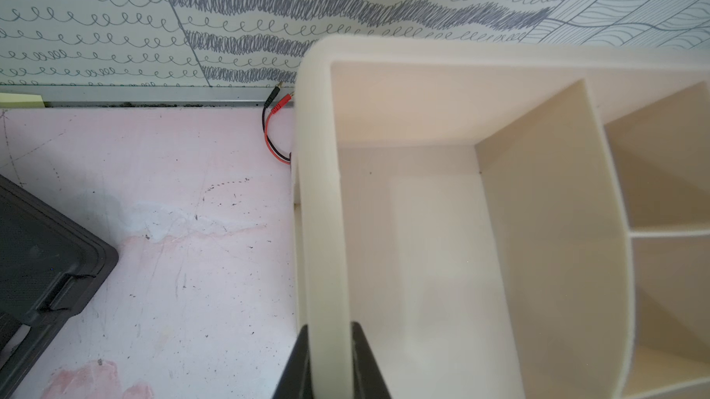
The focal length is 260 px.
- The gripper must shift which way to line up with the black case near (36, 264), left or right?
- left
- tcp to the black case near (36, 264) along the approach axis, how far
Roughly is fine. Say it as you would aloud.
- twelve centimetres
